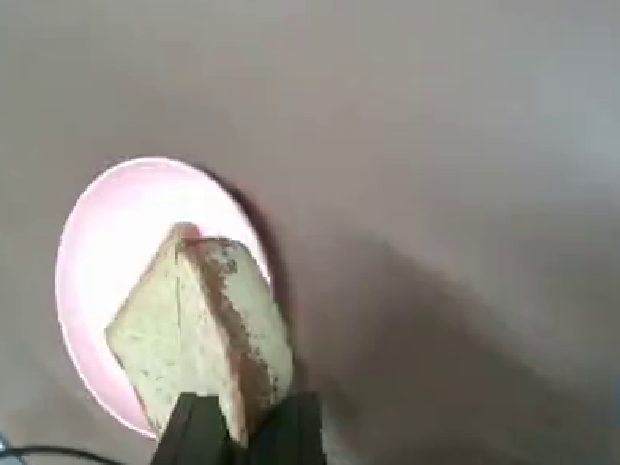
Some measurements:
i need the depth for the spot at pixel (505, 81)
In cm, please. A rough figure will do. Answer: 33 cm
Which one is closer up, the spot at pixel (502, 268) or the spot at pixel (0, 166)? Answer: the spot at pixel (502, 268)
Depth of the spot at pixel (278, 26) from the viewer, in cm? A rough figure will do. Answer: 39 cm
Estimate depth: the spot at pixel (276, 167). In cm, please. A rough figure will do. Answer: 40 cm
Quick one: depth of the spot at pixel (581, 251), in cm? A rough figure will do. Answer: 32 cm
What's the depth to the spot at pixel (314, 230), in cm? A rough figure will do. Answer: 39 cm
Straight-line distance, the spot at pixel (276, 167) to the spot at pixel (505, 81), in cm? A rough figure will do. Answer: 15 cm
